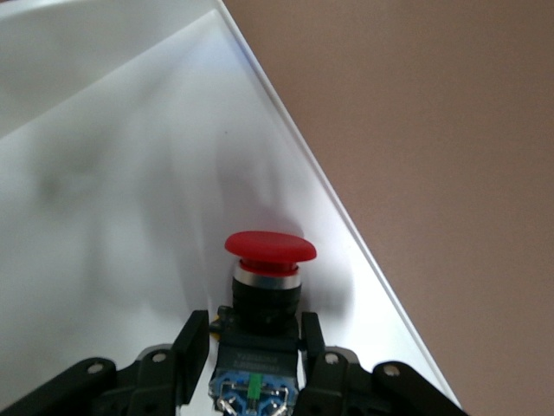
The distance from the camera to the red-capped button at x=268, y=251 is 14.1cm.
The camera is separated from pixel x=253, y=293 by 14.1cm.
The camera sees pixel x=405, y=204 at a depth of 19.5cm.
